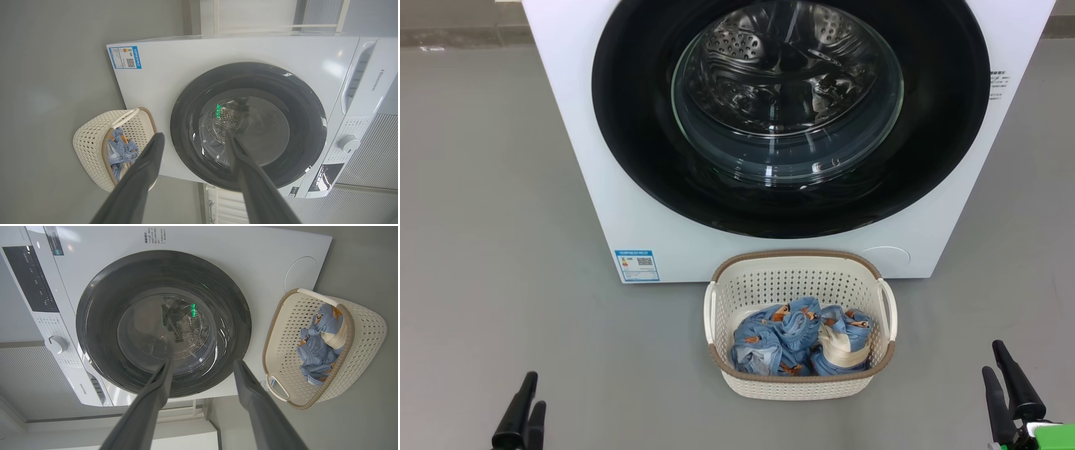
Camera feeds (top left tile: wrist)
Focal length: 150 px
Operator: Does the control knob located at (348, 143) have a width larger than 9 centimetres? Answer yes or no.
Robot: No
Operator: How far is the door located at (186, 124) to the control knob located at (348, 143)? Roughly is fine. Write numbers in words.
Robot: Forty-eight centimetres
Operator: Checking: how far is the door located at (186, 124) from my camera right now? Roughly is fine. Write numbers in words.
Robot: Fifty-one centimetres
